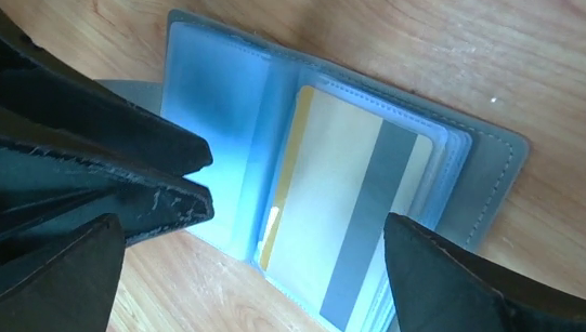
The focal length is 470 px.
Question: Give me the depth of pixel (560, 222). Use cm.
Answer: about 14.3 cm

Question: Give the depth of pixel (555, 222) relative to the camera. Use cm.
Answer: about 14.4 cm

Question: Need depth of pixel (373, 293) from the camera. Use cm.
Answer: about 17.1 cm

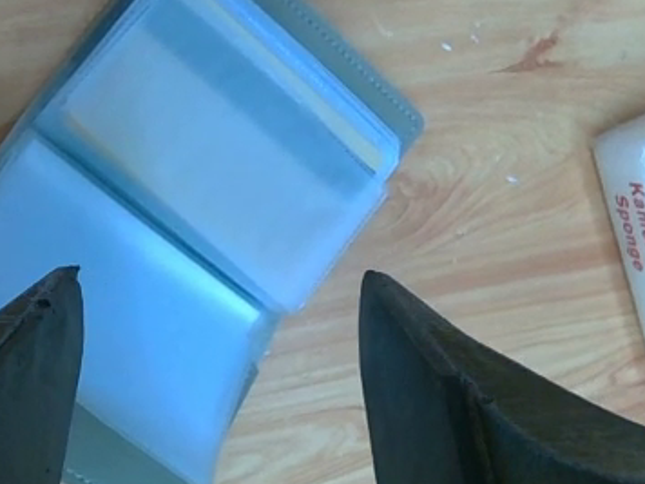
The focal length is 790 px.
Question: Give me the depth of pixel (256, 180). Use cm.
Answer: about 23.2 cm

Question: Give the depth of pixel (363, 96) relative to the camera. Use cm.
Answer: about 25.2 cm

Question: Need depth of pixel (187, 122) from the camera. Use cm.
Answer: about 22.1 cm

